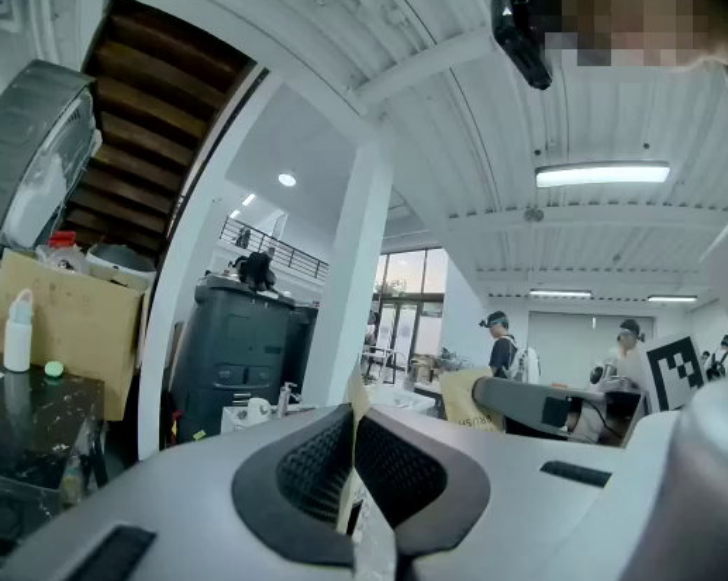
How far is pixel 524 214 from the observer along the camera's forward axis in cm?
179.8

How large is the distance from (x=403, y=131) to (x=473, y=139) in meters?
0.62

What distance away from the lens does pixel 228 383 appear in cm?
90.7

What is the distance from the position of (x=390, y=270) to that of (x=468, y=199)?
533.6 cm

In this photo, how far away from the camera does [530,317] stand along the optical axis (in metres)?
4.87

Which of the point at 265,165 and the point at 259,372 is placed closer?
the point at 259,372

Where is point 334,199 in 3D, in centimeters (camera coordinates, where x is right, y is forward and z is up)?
(-95.5, 675.3, 305.8)

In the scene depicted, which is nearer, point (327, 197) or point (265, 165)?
point (265, 165)

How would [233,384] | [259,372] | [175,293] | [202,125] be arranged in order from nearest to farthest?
[175,293] → [233,384] → [259,372] → [202,125]

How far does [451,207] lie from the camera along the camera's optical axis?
8.425 feet

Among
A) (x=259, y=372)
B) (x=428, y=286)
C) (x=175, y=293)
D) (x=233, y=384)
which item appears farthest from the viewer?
(x=428, y=286)

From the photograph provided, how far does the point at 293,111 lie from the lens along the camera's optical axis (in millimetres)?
3907

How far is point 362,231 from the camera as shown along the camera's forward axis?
1266mm

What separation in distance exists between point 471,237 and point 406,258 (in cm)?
433.5

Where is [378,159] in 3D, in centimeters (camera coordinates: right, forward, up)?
(11.0, 141.6, 94.8)

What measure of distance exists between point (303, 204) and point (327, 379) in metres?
6.82

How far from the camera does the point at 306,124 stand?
4253mm

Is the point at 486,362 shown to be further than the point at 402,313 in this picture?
No

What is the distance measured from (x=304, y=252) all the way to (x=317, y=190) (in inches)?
85.89

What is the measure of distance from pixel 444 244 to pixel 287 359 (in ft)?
8.80

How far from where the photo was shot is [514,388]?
13.8cm

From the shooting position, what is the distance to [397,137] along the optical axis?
65.43 inches

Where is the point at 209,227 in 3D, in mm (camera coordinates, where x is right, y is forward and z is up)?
(-1580, 1840, 676)
